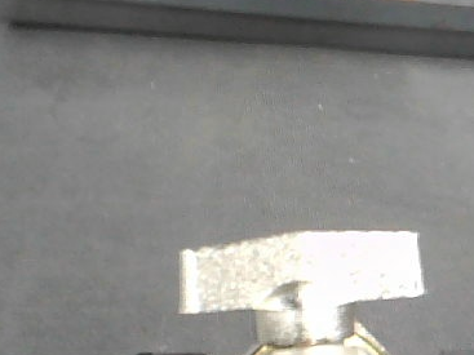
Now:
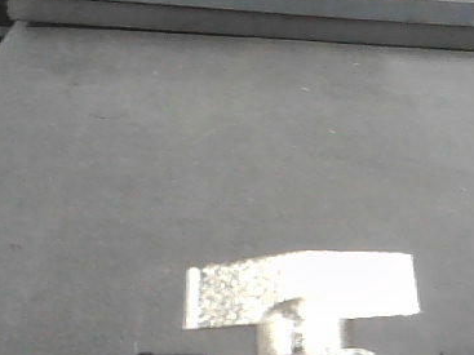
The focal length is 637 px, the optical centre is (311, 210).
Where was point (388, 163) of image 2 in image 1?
[415, 197]
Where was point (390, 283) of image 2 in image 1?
moved
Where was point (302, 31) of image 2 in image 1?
[316, 37]
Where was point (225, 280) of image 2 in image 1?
moved
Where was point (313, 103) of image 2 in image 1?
[328, 122]
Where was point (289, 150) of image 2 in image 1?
[303, 180]
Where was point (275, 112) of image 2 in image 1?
[286, 133]
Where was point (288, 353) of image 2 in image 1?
moved
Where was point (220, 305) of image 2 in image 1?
moved
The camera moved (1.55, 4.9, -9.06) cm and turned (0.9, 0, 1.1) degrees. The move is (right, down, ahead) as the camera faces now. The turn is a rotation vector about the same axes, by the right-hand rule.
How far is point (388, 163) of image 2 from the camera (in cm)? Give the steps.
In image 1: (415, 197)
Lens distortion: small
With the camera's turn undone = (415, 197) rotated by (-0.9, 0, -1.1) degrees = (415, 205)
Parallax in y = 205 − 163 = 42 px
Pixels from centre = 205 − 210 = -5 px
Depth = (focal length × move down − pixels from centre × move ahead) ÷ parallax = (637 × 4.9 − (-5) × (-9.06)) ÷ 42 = (3121.3 − 45.3) ÷ 42 = 3076 ÷ 42 = 73.2 cm
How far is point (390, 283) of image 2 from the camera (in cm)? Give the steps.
In image 1: it moved, so can't triangulate
Depth by eye ≈ 13.9 cm
